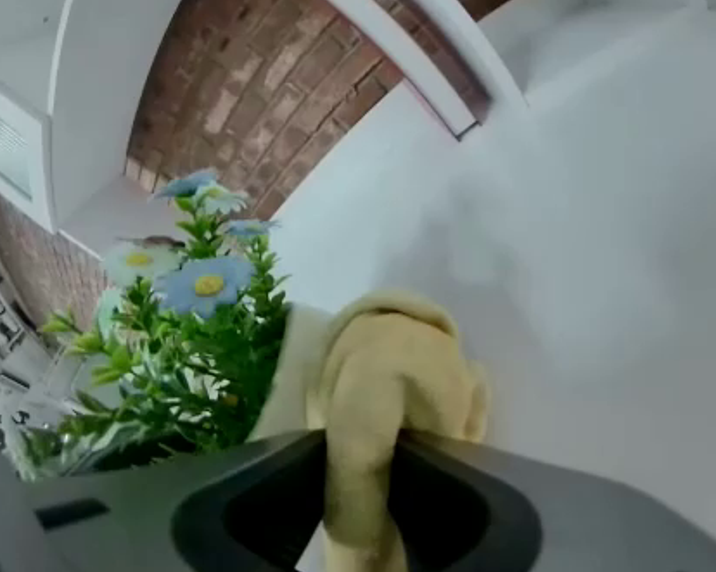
the yellow cloth camera range = 0.092 meters
